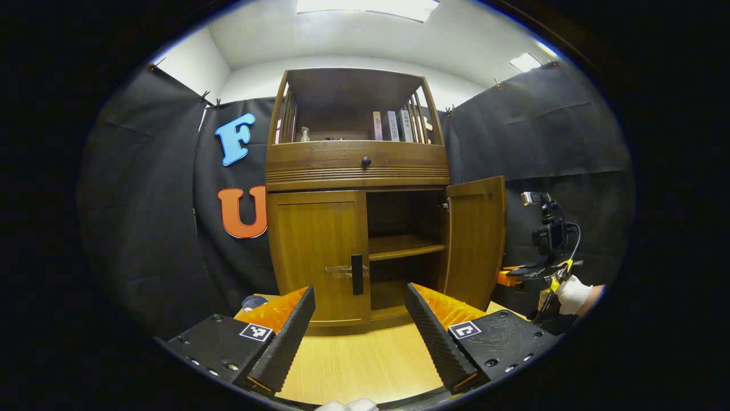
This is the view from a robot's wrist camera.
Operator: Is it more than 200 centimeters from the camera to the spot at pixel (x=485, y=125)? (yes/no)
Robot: No.
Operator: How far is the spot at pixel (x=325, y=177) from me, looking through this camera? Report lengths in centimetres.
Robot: It's 45.1 centimeters away.
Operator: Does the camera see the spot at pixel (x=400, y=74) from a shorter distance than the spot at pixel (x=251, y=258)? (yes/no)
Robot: Yes.
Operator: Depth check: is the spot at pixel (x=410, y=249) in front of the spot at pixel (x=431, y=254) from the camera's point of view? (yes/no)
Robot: Yes.
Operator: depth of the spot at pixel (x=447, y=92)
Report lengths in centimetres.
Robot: Roughly 118.8 centimeters from the viewpoint.
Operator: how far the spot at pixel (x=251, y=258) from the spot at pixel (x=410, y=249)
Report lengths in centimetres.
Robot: Just about 78.8 centimeters.
